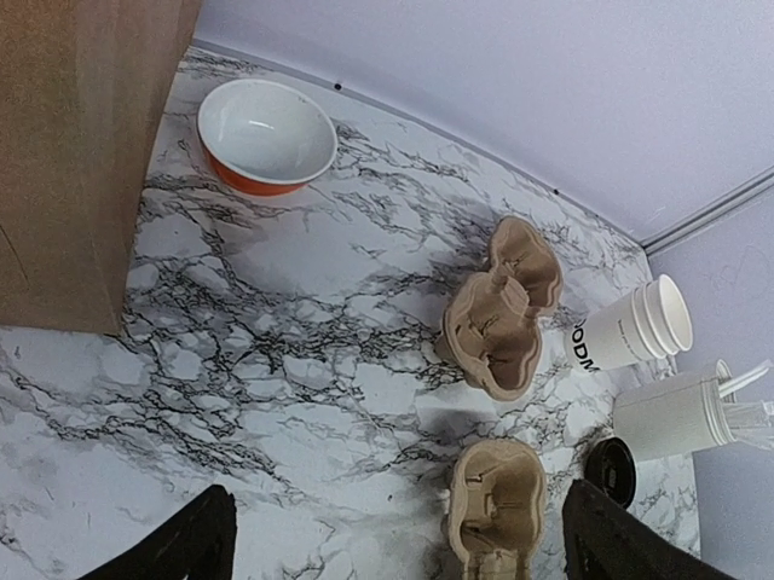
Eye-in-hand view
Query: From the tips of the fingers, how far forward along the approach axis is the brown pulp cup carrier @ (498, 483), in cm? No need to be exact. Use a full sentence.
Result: The forward offset of the brown pulp cup carrier @ (498, 483) from the gripper's fingertips along the gripper's pointing direction is 17cm.
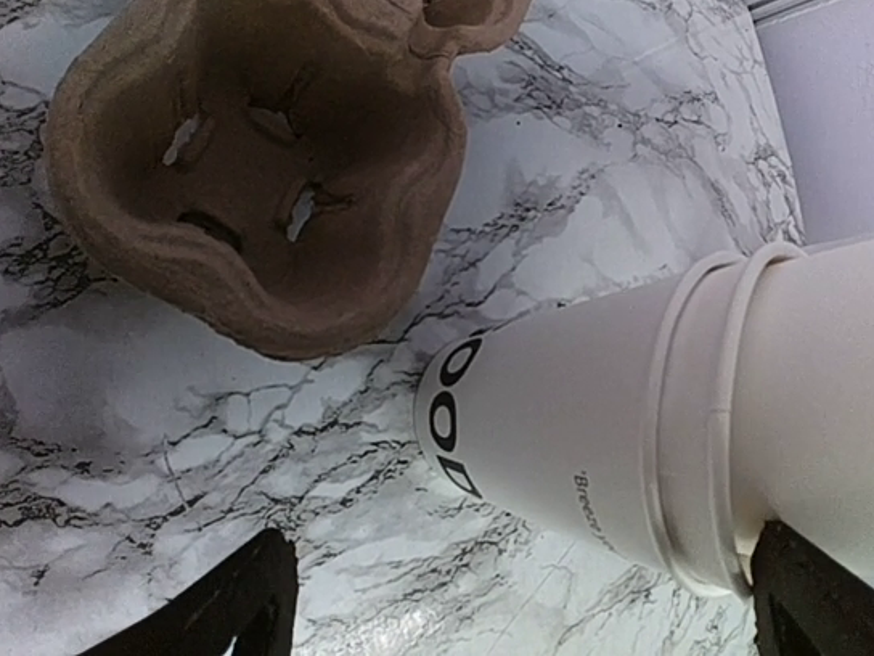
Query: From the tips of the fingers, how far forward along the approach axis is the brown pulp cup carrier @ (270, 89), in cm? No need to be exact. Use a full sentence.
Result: The forward offset of the brown pulp cup carrier @ (270, 89) from the gripper's fingertips along the gripper's pointing direction is 10cm.
